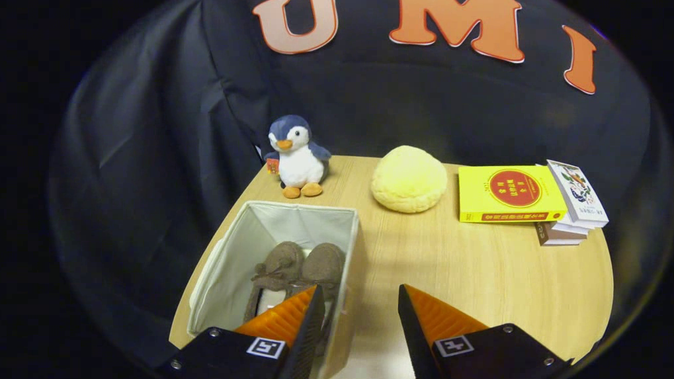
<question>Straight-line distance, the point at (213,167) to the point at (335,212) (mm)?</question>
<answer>Roughly 752 millimetres.</answer>
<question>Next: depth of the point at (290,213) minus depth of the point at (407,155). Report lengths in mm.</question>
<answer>Roughly -130 millimetres.</answer>
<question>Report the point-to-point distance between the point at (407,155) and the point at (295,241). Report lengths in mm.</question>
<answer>Roughly 314 millimetres.</answer>
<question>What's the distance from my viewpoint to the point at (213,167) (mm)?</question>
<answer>Roughly 819 millimetres.</answer>
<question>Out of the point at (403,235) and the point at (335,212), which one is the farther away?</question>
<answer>The point at (403,235).</answer>
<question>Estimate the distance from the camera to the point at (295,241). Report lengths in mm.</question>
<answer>Roughly 392 millimetres.</answer>
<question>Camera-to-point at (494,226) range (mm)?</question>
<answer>Roughly 398 millimetres.</answer>
